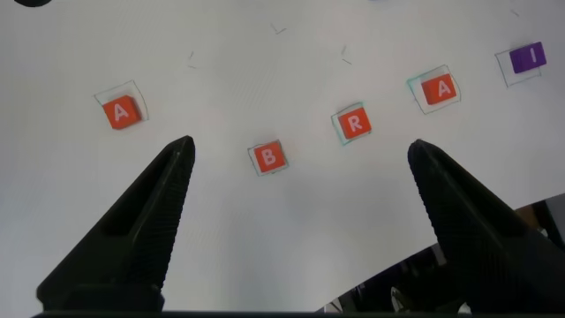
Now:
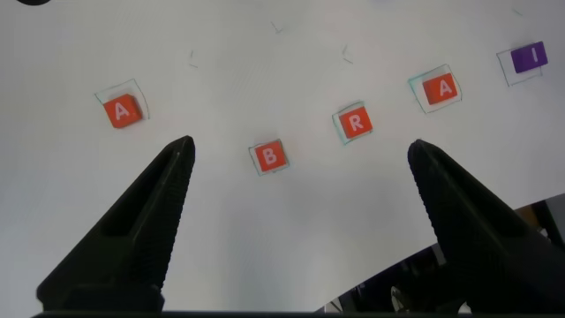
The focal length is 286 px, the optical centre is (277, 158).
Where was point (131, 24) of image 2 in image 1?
[130, 25]
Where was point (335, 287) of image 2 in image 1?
[335, 288]
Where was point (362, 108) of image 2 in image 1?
[361, 109]
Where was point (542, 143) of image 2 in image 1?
[541, 143]
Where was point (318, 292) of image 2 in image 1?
[317, 293]
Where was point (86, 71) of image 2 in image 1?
[86, 72]
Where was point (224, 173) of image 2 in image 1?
[223, 174]
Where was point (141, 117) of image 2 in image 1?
[140, 119]
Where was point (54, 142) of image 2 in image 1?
[53, 143]
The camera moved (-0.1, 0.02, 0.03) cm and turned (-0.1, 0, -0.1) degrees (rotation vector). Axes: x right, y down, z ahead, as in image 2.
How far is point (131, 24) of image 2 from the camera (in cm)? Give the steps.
Same point in image 1: (130, 25)
Lens distortion: small
Corrected for the turn = (130, 25) rotated by (0.1, 0, 0.1) degrees = (130, 24)
Parallax in x = 130 - 131 = -1 px, too small to triangulate
Estimated depth ≈ 33.0 cm
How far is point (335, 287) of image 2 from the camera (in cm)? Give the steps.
Same point in image 1: (335, 288)
Lens distortion: small
Corrected for the turn = (335, 288) rotated by (0.1, 0, 0.1) degrees = (335, 287)
Parallax in x = 335 - 335 = 0 px, too small to triangulate
Estimated depth ≈ 35.7 cm
